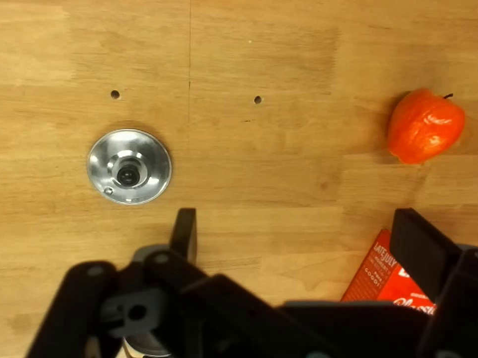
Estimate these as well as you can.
Does the orange-red fruit at (427,118) stretch wider than 0.05 metres? Return a boolean. Answer: true
How much distance separates the camera from the orange-red fruit at (427,118)? Answer: The orange-red fruit at (427,118) has a depth from the camera of 0.400 metres.
